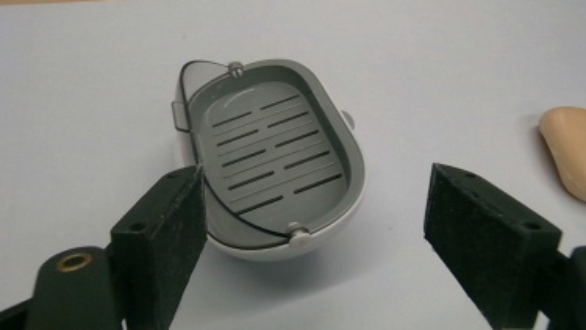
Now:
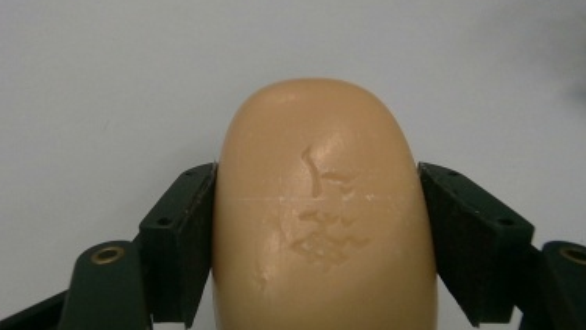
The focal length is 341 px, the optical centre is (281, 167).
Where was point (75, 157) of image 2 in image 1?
[391, 86]
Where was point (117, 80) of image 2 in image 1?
[407, 57]
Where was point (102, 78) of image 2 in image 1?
[396, 53]
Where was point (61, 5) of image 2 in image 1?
[360, 10]
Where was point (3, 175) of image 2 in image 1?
[349, 83]
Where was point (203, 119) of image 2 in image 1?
[468, 91]
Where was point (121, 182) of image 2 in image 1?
[422, 106]
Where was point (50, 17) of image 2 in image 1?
[354, 14]
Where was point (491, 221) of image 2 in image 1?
on the gripper
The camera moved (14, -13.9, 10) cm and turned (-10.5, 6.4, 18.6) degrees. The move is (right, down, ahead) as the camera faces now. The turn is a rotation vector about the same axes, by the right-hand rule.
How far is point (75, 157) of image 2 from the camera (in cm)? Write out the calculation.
Same point in image 1: (391, 86)
Lens distortion: small
With the camera's turn undone = (391, 86) rotated by (10.5, -6.4, -18.6) degrees = (314, -7)
Disparity in x = 314 - 75 = 239 px
Pixels from centre = 314 - 281 = 33 px
Depth = (focal length × move right - pixels from centre × move ahead) / disparity = (341 × 14 - 33 × 10) / 239 = (4774 - 330) / 239 = 4444 / 239 = 18.6 cm
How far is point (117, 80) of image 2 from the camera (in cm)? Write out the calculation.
Same point in image 1: (407, 57)
Lens distortion: small
With the camera's turn undone = (407, 57) rotated by (10.5, -6.4, -18.6) degrees = (321, -43)
Disparity in x = 321 - 117 = 204 px
Pixels from centre = 321 - 281 = 40 px
Depth = (focal length × move right - pixels from centre × move ahead) / disparity = (341 × 14 - 40 × 10) / 204 = (4774 - 400) / 204 = 4374 / 204 = 21.4 cm
